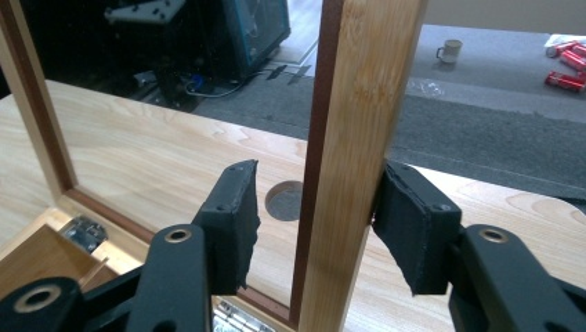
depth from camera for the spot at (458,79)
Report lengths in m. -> 1.525 metres.
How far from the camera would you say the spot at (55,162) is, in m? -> 0.203 metres.
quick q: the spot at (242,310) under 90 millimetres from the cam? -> No.
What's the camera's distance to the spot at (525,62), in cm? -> 156.7 centimetres.
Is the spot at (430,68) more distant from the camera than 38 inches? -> Yes.
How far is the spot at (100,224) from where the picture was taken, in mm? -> 200 millimetres.
